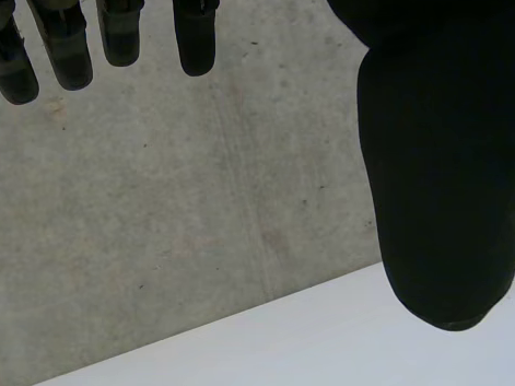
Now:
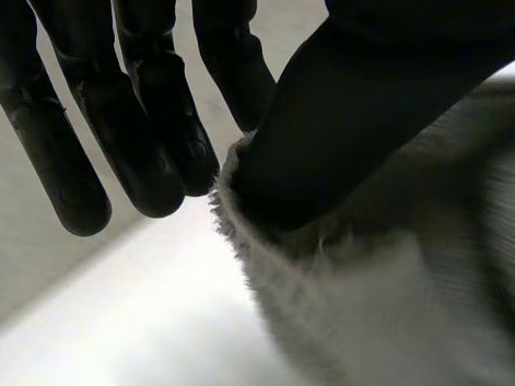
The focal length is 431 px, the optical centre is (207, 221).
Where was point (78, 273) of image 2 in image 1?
[230, 312]
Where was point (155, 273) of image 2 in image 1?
[291, 338]
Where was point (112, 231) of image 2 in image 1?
[262, 290]
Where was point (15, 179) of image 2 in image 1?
[215, 238]
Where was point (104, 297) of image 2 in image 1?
[250, 340]
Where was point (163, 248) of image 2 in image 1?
[299, 320]
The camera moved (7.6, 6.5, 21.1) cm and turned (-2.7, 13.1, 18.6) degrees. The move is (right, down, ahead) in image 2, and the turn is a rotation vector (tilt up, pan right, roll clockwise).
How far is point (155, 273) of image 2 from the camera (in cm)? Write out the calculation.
Same point in image 1: (291, 338)
Lens distortion: small
With the camera's turn undone = (291, 338) rotated by (2.7, -13.1, -18.6) degrees = (221, 298)
Shift in x = 221 - 155 = 66 px
Pixels from centre = 221 - 207 = 14 px
Depth = (focal length * move right - pixels from centre * move ahead) / shift = (431 * 7.6 - 14 * 21.1) / 66 = (3275.6 - 295.4) / 66 = 2980.2 / 66 = 45.2 cm
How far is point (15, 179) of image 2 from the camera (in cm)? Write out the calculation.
Same point in image 1: (215, 238)
Lens distortion: small
With the camera's turn undone = (215, 238) rotated by (2.7, -13.1, -18.6) degrees = (119, 231)
Shift in x = 119 - 15 = 104 px
Pixels from centre = 119 - 207 = -88 px
Depth = (focal length * move right - pixels from centre * move ahead) / shift = (431 * 7.6 - (-88) * 21.1) / 104 = (3275.6 - (-1856.8)) / 104 = 5132.4 / 104 = 49.3 cm
